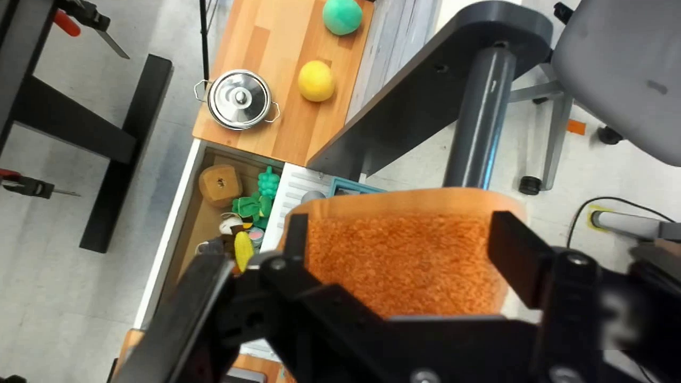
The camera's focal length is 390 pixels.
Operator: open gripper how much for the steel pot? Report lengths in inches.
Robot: 4.0 inches.
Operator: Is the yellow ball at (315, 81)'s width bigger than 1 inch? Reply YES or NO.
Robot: YES.
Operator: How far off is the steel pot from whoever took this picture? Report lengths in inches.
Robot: 24.6 inches.
